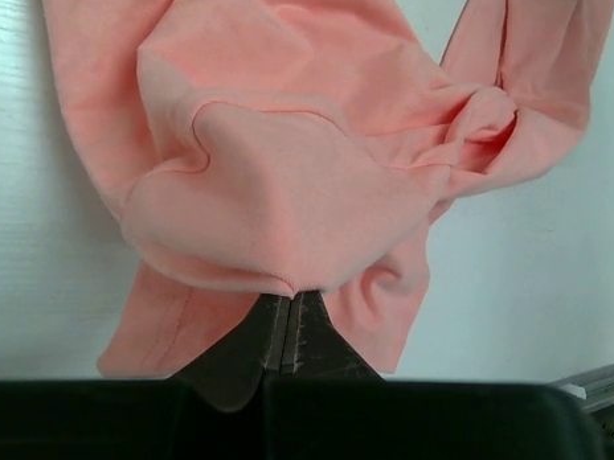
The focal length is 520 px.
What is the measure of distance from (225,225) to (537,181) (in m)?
0.365

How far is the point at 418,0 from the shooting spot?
1.112ft

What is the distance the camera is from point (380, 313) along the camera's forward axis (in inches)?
13.50

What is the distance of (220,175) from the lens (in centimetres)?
17.1

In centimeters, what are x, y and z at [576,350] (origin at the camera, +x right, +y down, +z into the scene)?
(28.2, 12.7, 53.7)

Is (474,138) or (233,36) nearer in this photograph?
(233,36)

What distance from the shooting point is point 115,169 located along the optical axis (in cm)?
23.0

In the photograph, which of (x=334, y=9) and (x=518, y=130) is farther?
(x=518, y=130)

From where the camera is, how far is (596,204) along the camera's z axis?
20.12 inches

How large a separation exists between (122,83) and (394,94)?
0.161 metres

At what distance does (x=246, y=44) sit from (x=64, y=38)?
85 millimetres

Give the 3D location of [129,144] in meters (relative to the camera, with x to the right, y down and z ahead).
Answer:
(-0.081, -0.039, 0.237)

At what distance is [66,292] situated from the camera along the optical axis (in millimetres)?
246

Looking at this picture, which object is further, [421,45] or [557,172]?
[557,172]

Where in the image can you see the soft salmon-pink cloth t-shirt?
(298, 151)

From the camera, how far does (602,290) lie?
0.548 metres

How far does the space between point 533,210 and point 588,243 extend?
0.110 metres

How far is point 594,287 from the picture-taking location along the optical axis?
537mm
